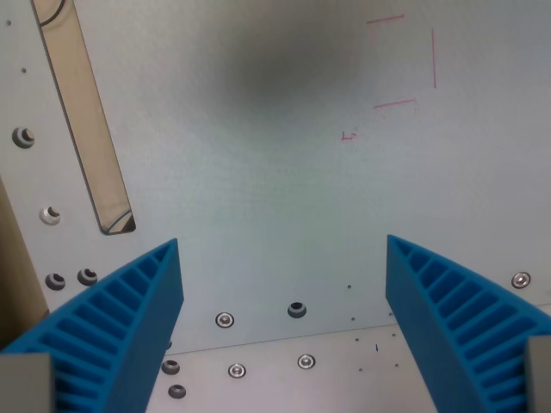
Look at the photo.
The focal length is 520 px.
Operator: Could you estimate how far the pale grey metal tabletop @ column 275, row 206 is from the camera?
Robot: 14.0 inches
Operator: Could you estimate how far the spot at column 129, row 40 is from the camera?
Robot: 12.2 inches
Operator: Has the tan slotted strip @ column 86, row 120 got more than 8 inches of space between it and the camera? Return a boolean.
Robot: True
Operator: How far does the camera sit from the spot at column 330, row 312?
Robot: 15.4 inches
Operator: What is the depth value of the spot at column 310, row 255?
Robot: 14.6 inches
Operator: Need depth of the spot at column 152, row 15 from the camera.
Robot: 12.0 inches
